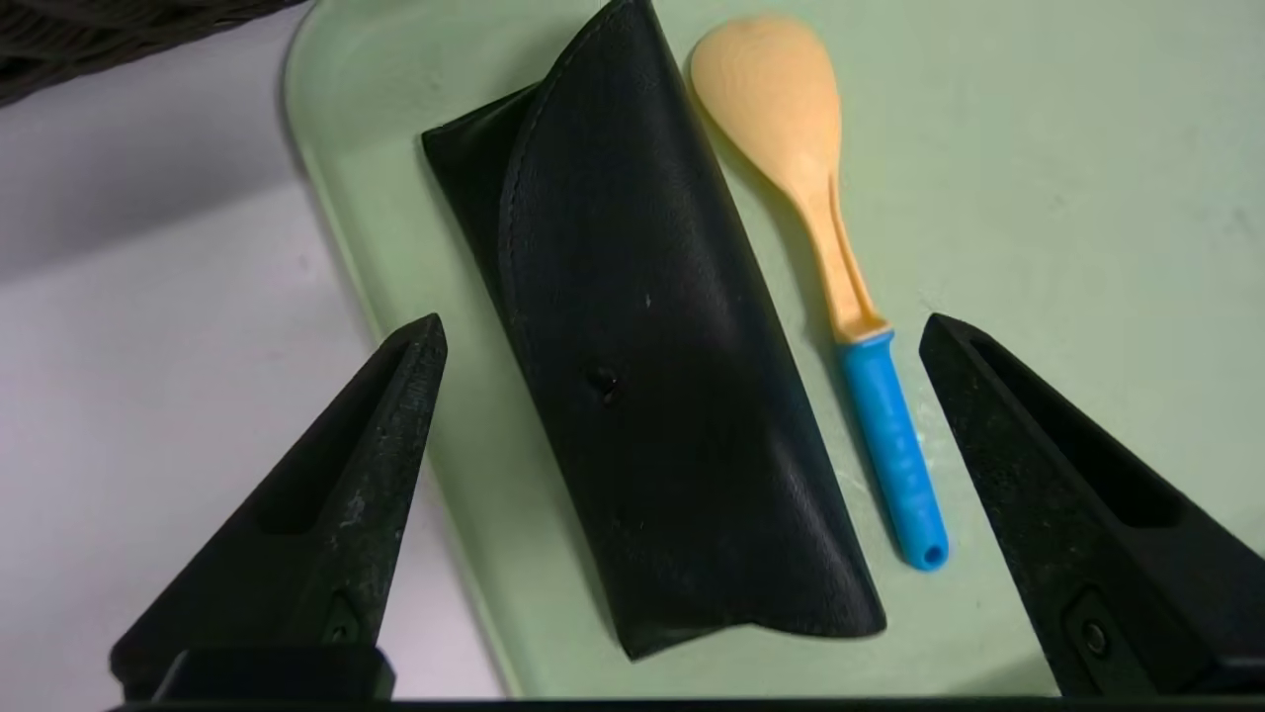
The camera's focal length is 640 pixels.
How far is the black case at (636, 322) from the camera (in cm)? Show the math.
Actual size ≈ 14.3 cm
Edge pixels: (541, 83), (757, 623)
Size in pixels = √((757 − 541)² + (623 − 83)²) = 582 px
Distance from the camera = focal length × actual size ÷ size in pixels = 640 × 14.3 ÷ 582 = 15.7 cm
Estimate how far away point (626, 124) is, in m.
0.15
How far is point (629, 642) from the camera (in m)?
0.17
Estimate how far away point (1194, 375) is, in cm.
20.8
